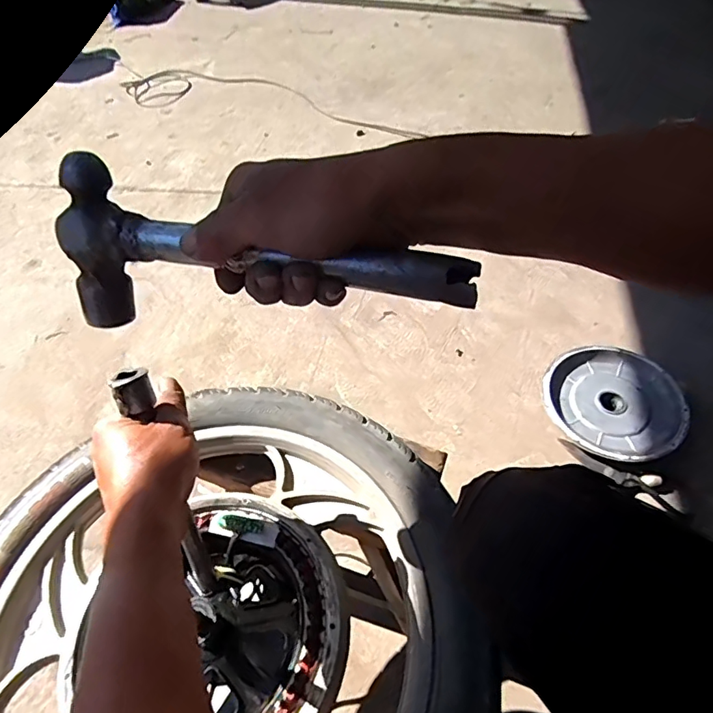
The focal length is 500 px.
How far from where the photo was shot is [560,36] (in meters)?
1.352

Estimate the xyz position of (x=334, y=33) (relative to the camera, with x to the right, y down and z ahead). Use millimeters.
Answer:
(-71, -1049, 1627)

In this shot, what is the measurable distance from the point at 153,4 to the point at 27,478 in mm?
1778

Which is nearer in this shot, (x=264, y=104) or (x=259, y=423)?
(x=259, y=423)

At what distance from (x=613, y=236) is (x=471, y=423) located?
0.610m

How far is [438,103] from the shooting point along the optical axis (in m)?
1.391

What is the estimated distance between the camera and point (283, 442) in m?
0.511

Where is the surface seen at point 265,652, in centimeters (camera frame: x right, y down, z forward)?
(-7.9, 25.6, 43.4)

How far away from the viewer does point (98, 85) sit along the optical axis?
5.118 ft

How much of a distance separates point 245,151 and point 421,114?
1.623 feet

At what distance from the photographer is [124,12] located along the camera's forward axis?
1.778m

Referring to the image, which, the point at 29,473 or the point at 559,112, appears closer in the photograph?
the point at 29,473

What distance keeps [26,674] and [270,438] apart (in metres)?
0.271

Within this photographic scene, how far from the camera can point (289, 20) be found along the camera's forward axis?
1674 mm

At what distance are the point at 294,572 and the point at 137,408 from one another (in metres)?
0.195

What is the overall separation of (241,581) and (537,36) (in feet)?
5.048

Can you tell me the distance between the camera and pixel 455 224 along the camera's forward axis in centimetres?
28.2

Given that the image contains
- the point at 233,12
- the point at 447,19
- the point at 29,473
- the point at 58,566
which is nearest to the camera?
the point at 58,566

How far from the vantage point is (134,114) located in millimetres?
1462

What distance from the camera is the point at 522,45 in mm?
1406

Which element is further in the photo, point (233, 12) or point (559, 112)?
point (233, 12)

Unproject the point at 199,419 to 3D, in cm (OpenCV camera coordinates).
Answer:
(-16.3, 6.6, 51.9)

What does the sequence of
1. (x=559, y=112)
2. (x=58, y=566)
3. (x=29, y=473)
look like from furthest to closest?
(x=559, y=112)
(x=29, y=473)
(x=58, y=566)
